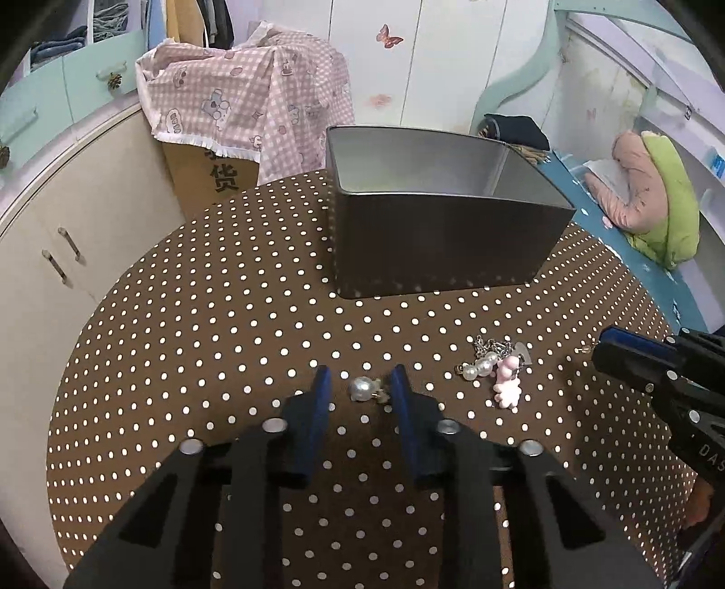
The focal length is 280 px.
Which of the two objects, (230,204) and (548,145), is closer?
(230,204)

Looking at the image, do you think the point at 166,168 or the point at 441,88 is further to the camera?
the point at 441,88

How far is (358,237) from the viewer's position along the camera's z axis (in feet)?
0.408

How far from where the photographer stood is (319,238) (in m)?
0.190

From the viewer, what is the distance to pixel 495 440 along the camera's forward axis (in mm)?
114

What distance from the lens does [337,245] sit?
0.435 feet

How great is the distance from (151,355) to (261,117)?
0.668m

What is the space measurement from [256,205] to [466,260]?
0.557ft

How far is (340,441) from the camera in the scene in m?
0.113

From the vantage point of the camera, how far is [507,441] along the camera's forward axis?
11.3cm

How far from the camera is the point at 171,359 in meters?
0.127

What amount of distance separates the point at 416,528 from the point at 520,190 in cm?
22.3

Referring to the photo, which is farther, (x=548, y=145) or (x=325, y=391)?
(x=548, y=145)

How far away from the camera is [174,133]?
56.3 cm

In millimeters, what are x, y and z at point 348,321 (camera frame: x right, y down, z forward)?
(-8, 10, 151)

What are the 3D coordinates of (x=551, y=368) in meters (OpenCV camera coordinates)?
(0.114, 0.039, 0.139)

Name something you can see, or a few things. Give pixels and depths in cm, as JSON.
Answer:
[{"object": "cardboard box", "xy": [208, 175], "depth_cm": 73.9}, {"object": "small metal stud", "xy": [361, 388], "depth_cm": 12.1}, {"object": "open dark rectangular metal tin", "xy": [444, 244], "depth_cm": 13.6}, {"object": "brown white-dotted tablecloth", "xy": [226, 344], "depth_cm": 13.7}]

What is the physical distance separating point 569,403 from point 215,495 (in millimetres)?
176
